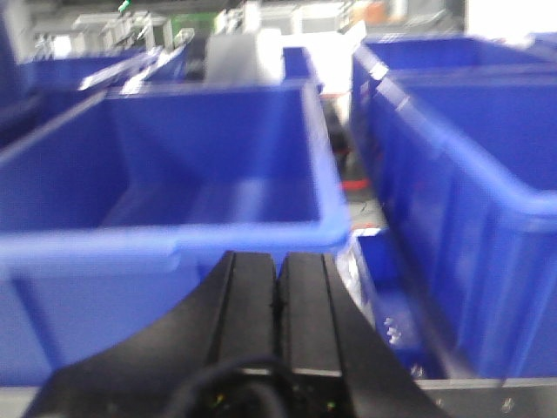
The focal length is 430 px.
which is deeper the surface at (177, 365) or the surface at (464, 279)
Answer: the surface at (464, 279)
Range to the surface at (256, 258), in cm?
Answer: 11.1 cm
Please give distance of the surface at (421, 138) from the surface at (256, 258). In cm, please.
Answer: 37.6 cm
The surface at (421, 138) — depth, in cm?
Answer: 44.3 cm
